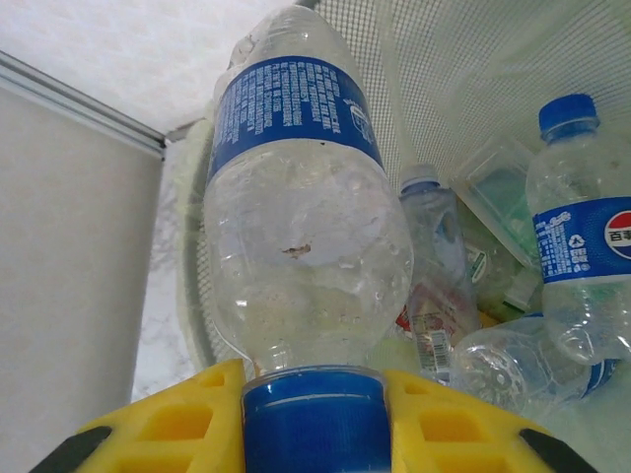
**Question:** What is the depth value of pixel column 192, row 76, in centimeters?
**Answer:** 61.6 centimeters

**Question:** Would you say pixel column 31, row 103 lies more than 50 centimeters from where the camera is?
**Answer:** Yep

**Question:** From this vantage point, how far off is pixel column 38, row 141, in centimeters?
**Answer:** 64.4 centimeters

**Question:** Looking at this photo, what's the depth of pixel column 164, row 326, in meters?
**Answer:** 0.647 meters

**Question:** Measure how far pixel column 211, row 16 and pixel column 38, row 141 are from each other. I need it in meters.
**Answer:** 0.384 meters

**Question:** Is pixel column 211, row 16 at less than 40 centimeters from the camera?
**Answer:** Nope

